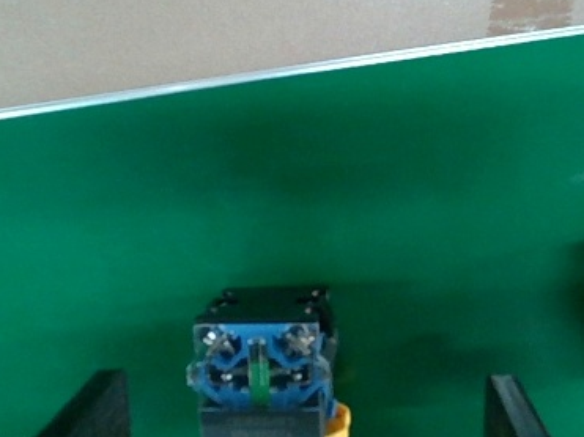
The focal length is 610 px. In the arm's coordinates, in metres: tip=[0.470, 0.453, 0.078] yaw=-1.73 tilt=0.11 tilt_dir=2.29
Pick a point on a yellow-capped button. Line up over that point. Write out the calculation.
Yellow-capped button: at (255, 379)
Spot straight below the gripper: (311, 390)
Gap right in the picture ≈ -0.010 m
Gap up in the picture ≈ 0.015 m
Picture right, in the arm's axes = (cos(yaw), sin(yaw)) = (cos(-1.73), sin(-1.73)) = (-0.159, -0.987)
Picture up, in the arm's axes = (-sin(yaw), cos(yaw)) = (0.987, -0.159)
Move = gap right · picture right + gap up · picture up = -0.010 · (-0.159, -0.987) + 0.015 · (0.987, -0.159) = (0.016, 0.007) m
Target = tip + move = (0.470, 0.453) + (0.016, 0.007) = (0.486, 0.460) m
Length of the move = √(0.016² + 0.007²) = 0.017 m
Lined up before the move (within 0.02 m)? 0.017 < 0.02, so yes
